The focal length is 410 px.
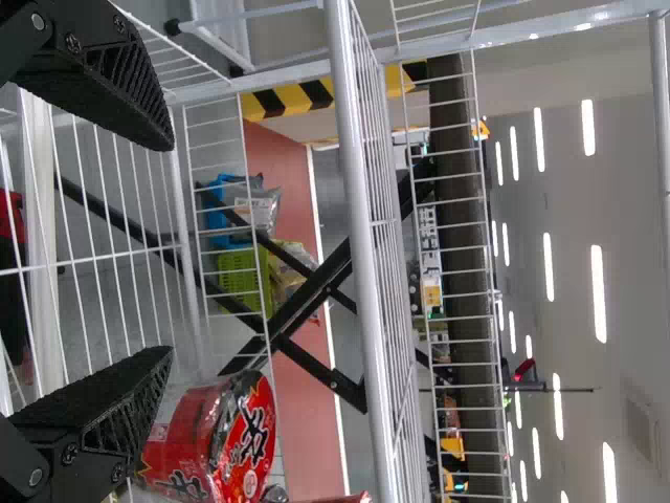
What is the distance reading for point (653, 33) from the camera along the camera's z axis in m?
0.398

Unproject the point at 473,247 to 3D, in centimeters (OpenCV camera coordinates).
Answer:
(15.3, 0.0, 45.2)

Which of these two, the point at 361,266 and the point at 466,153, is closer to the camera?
the point at 361,266

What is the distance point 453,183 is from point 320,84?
118.5 centimetres

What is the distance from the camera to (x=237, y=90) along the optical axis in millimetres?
493

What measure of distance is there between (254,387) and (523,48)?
1373 millimetres

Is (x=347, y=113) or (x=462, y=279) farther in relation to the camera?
(x=462, y=279)

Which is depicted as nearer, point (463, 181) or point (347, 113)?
point (347, 113)

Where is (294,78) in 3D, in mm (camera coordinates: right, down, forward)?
(-46, -197, 478)

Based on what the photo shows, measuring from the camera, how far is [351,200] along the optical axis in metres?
0.222

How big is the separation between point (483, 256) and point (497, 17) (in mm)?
1212

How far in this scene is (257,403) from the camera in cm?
44.6

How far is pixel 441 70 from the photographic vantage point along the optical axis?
1.474 feet

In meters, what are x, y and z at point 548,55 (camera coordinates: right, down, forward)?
(0.690, -0.621, 1.314)

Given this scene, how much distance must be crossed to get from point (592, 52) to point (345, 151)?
1.492 meters

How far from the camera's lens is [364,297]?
22.4cm

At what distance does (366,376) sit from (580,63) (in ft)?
5.254

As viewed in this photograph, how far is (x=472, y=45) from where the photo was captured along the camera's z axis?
0.433m

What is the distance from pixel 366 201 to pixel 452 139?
27.2 cm

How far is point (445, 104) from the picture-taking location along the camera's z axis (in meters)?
0.450

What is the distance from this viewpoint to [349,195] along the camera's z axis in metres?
0.223
